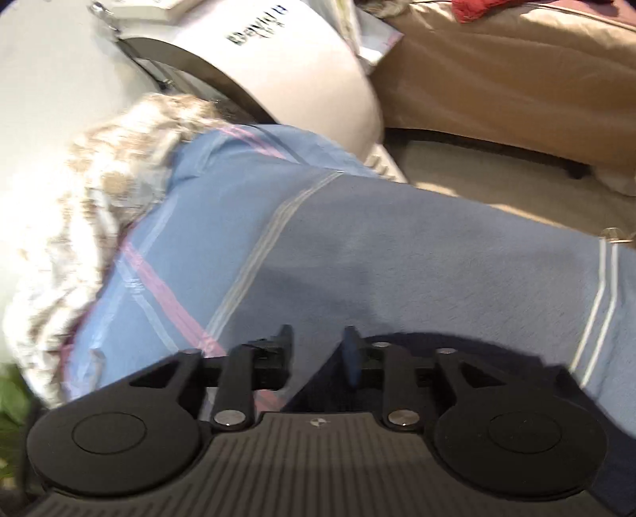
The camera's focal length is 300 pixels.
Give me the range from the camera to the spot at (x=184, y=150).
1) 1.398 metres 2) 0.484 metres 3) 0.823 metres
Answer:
2
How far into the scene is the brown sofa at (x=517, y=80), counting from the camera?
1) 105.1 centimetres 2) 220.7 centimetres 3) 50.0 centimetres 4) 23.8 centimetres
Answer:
3
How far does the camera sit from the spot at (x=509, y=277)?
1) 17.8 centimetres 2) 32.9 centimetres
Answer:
1
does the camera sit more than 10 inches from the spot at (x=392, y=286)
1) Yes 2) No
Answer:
2
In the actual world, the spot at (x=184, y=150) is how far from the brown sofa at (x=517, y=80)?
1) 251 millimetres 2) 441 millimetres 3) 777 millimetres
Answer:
3
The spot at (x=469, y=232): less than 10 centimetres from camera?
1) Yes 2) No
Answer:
2
